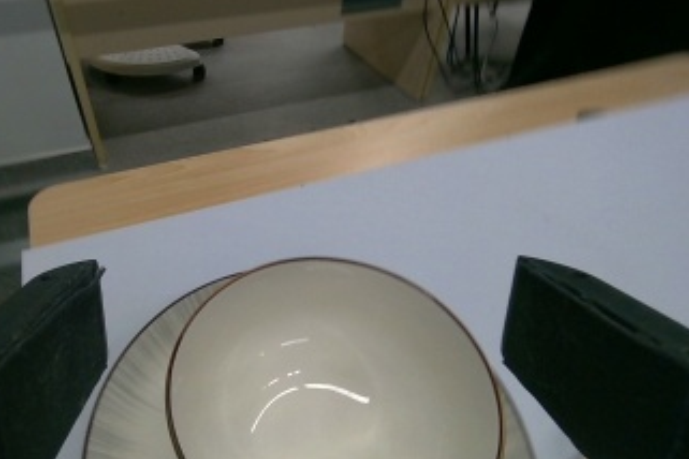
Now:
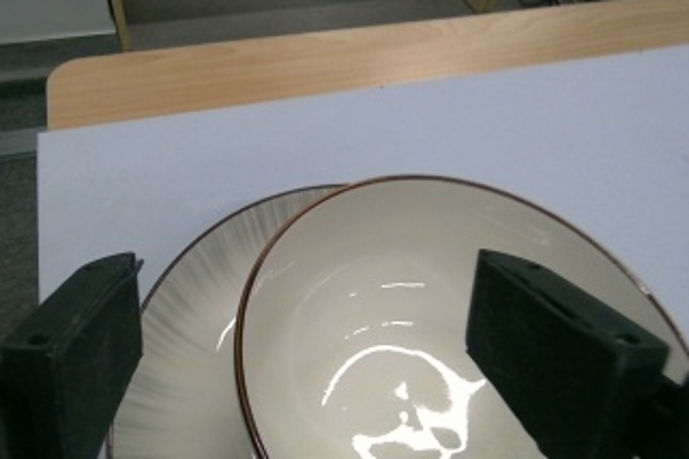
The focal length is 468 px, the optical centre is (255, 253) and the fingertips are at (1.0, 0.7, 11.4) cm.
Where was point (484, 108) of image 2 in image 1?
[385, 195]
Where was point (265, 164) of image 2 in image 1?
[207, 257]
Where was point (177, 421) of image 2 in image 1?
out of view
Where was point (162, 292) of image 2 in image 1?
[122, 366]
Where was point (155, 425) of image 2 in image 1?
out of view
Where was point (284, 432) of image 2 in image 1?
out of view
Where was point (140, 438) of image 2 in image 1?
out of view
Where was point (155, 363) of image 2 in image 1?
[117, 423]
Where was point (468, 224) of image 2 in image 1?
[354, 294]
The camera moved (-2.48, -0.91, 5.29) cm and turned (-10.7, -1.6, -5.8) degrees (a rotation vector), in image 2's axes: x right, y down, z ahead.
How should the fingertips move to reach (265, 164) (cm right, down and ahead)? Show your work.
In image 1: (207, 257)
Lens distortion: small
With the camera's turn undone = (207, 257) rotated by (10.7, 1.6, 5.8) degrees = (224, 165)
Disparity in x = 224 − 265 = -41 px
Pixels from centre = 224 − 255 = -31 px
Depth = (focal length × move right − pixels from centre × move ahead) ÷ disparity = (468 × (-2.48) − (-31) × 5.29) ÷ (-41) = (-1160.64 − (-163.99)) ÷ (-41) = -996.65 ÷ (-41) = 24.3 cm
Right of the camera = (x − centre x) × depth ÷ focal length = (265 − 255) × 24.3 ÷ 468 = 0.5 cm
Down from the camera = (y − centre y) × depth ÷ focal length = (164 − 253) × 24.3 ÷ 468 = -4.6 cm
From the fingertips = (right, down, depth) − fingertips = (0.5, -4.6, 24.3) − (1.0, 0.7, 11.4) = (-0.5, -5.3, 12.9) cm
Would closing now pinch that exact spot? no
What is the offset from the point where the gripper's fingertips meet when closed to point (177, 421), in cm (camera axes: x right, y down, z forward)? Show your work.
In image 1: out of view, so can't triangulate
Estimated depth ≈ 16.1 cm
Right of the camera = (x − centre x) × depth ÷ focal length = (177 − 255) × 16.1 ÷ 468 = -2.7 cm
Down from the camera = (y − centre y) × depth ÷ focal length = (421 − 253) × 16.1 ÷ 468 = 5.8 cm
From the fingertips = (right, down, depth) − fingertips = (-2.7, 5.8, 16.1) − (1.0, 0.7, 11.4) = (-3.7, 5.1, 4.7) cm
Would closing now pinch that exact spot? no
